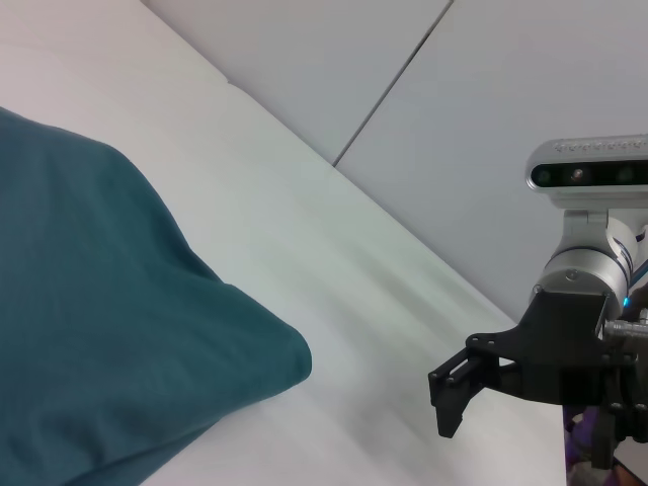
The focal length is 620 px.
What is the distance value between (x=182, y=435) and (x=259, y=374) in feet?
0.25

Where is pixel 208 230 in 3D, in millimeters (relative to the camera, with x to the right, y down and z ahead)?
(-85, -13, 479)

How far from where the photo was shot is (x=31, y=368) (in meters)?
0.27

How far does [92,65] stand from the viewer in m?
0.60

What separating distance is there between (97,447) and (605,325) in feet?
0.90

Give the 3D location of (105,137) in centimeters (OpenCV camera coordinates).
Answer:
(-16.7, -8.7, 49.1)

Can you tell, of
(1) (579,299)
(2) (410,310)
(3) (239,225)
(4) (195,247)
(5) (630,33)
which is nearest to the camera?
(1) (579,299)

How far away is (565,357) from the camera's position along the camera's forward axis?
33.0 centimetres

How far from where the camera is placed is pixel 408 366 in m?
0.52

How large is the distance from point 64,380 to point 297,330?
0.637 feet

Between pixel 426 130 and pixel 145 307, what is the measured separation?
1.878ft

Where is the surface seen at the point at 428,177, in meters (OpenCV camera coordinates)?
(0.152, -0.095, 0.845)

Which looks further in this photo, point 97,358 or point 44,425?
point 97,358

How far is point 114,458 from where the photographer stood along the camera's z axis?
0.844ft

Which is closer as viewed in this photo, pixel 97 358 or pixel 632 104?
pixel 97 358

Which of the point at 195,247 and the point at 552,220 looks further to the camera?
the point at 552,220

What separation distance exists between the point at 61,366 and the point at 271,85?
0.68 metres

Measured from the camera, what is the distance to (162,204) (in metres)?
0.46

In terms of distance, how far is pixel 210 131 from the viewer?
0.67 meters

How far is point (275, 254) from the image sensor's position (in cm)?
52.2

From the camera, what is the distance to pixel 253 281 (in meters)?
0.46

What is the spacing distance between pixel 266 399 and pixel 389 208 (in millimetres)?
544

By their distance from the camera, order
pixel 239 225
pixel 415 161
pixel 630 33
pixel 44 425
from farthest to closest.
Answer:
pixel 415 161 → pixel 630 33 → pixel 239 225 → pixel 44 425
